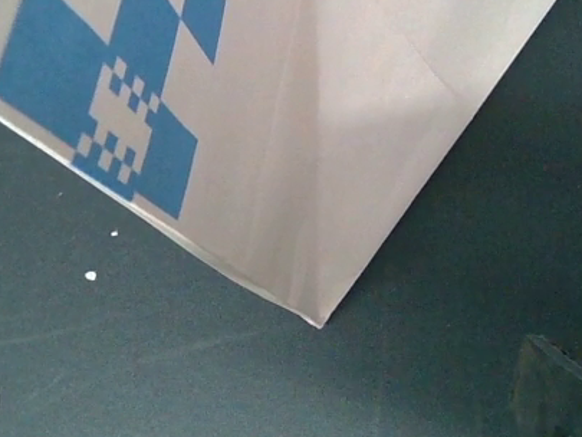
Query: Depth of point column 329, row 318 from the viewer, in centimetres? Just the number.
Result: 17.0
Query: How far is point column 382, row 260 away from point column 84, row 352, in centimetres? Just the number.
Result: 10.8
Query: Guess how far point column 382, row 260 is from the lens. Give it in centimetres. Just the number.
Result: 16.9
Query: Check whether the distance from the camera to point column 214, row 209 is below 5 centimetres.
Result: No.
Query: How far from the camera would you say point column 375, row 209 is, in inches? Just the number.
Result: 6.3
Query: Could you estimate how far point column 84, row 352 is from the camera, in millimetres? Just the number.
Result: 195
